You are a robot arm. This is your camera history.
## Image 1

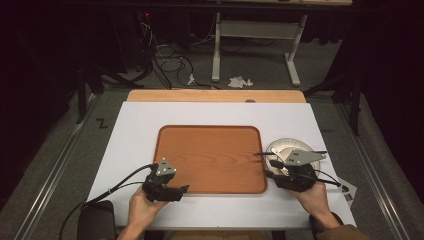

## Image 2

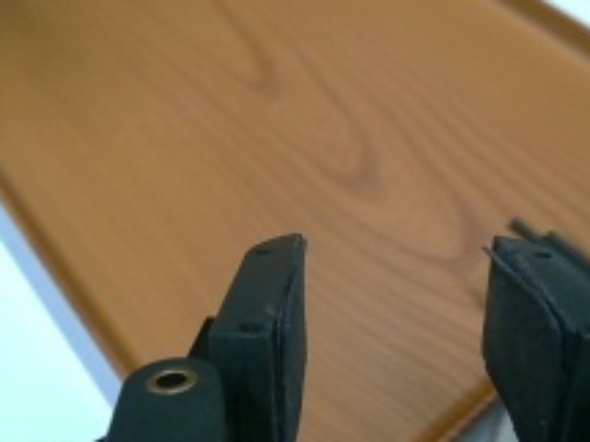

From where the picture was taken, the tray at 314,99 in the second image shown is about 11 in away.
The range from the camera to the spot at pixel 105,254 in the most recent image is 9 in.
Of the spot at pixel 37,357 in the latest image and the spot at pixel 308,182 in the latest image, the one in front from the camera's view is the spot at pixel 37,357 in the latest image.
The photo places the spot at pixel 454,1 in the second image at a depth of 12 in.
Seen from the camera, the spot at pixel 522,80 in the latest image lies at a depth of 11 in.
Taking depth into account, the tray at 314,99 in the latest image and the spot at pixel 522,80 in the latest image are 4 in apart.
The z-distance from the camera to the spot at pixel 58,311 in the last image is 9 in.
